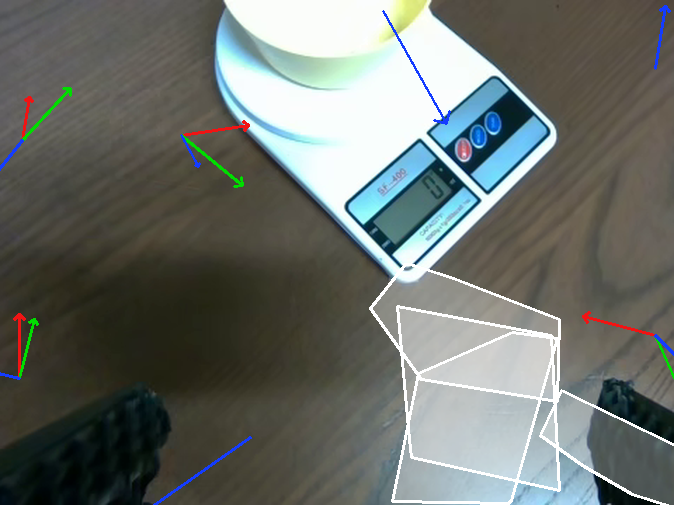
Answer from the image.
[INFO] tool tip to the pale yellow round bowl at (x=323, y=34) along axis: 237 mm.
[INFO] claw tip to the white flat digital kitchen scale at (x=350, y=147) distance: 212 mm.
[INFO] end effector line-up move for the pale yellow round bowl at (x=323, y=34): Left 35 mm and up 70 mm.
